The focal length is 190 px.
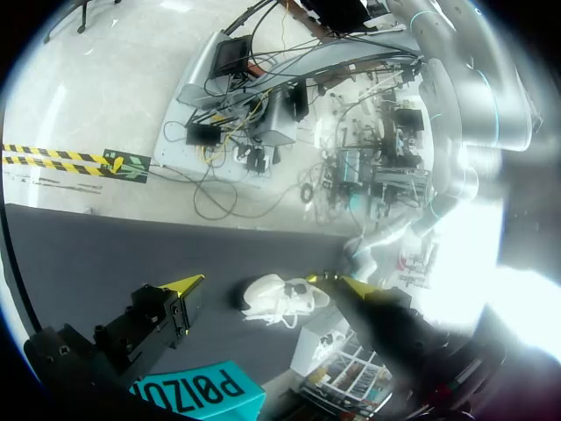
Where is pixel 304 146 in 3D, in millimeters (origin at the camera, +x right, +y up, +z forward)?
(297, 643, 1717)

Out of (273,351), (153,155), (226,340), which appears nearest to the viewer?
(226,340)

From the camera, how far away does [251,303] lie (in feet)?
1.204

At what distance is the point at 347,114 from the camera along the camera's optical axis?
92.85 inches

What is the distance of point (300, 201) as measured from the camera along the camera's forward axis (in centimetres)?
175.1

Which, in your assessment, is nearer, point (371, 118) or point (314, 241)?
point (314, 241)

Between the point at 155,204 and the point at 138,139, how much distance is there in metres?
0.384

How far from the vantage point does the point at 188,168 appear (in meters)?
0.911

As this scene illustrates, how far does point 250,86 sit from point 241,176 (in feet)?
1.844

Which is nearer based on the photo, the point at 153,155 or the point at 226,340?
the point at 226,340

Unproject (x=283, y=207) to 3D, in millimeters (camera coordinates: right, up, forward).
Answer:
(80, 45, 1596)

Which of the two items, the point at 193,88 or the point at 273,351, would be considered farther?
the point at 193,88

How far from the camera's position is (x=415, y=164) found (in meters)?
1.767

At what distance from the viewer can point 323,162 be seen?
77.90 inches

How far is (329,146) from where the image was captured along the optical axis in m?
2.035

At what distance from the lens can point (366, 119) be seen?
2547 mm

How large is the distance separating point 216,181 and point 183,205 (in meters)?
0.253

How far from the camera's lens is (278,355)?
581 millimetres

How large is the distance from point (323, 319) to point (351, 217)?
1.992 m

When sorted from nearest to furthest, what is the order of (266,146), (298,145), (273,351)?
(273,351)
(266,146)
(298,145)

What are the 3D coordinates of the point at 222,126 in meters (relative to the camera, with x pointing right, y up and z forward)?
(-0.309, 0.510, 0.986)

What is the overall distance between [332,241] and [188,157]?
0.836 metres

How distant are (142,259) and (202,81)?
0.794 meters
